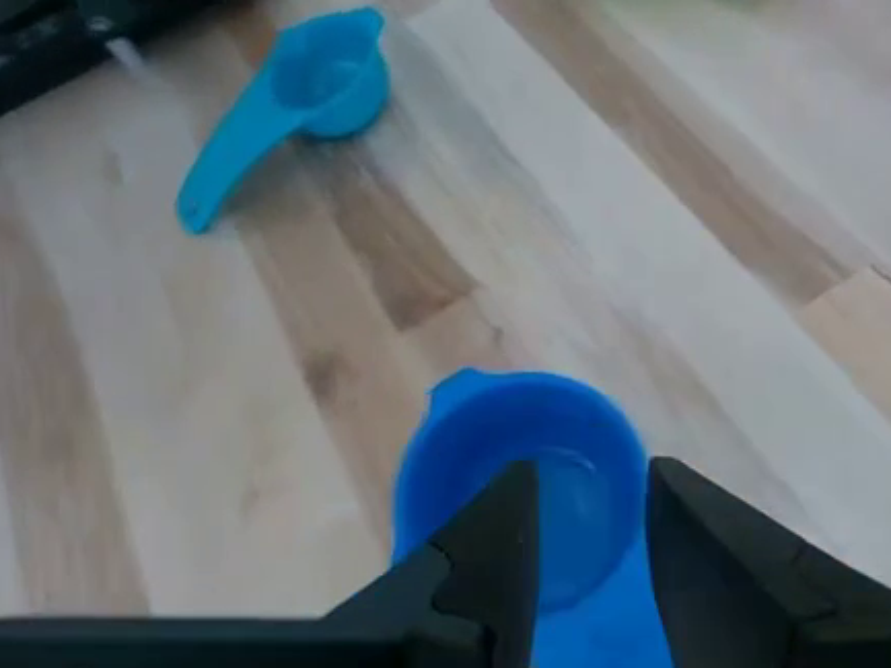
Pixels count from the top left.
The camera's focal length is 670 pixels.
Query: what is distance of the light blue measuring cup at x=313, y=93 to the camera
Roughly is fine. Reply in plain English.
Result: I'd estimate 333 millimetres.
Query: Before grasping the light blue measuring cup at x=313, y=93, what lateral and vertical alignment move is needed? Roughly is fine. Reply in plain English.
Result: The move is 120 millimetres to the left and 71 millimetres up.
